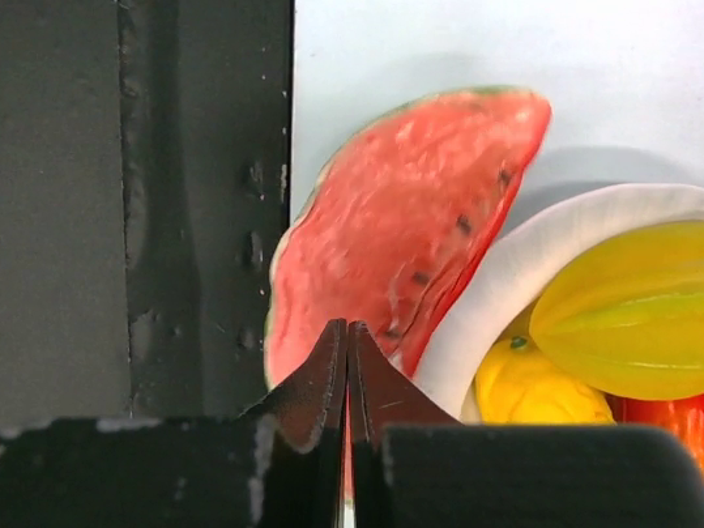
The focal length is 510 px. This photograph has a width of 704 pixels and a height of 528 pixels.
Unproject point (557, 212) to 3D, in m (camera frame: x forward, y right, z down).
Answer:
(0.183, 0.074, -0.019)

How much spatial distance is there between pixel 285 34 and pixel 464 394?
0.494ft

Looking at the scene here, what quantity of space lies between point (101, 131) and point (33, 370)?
0.304 ft

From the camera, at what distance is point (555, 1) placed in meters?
0.21

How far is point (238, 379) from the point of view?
20.8 cm

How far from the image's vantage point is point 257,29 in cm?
18.9

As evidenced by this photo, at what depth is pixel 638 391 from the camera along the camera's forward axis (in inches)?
7.10

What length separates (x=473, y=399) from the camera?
7.74 inches

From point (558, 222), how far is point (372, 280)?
0.07 m

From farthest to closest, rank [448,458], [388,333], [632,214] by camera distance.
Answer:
1. [632,214]
2. [388,333]
3. [448,458]

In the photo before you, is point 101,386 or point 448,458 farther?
point 101,386

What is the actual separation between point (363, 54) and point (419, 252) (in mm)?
87

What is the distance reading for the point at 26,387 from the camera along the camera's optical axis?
0.623 feet

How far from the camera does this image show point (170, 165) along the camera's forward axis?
18.9 cm

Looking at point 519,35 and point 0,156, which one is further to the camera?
point 519,35

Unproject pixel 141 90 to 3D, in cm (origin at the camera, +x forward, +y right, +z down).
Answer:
(18.2, -7.5, -6.2)

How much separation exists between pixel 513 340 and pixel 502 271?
0.098 feet

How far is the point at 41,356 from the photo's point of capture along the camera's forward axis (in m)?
0.19

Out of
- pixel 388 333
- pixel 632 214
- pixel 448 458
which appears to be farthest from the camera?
pixel 632 214

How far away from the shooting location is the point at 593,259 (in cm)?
18.5

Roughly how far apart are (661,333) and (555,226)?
0.163 ft

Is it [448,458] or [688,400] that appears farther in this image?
[688,400]

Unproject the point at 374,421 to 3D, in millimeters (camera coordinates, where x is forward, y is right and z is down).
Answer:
(77, 3, 24)
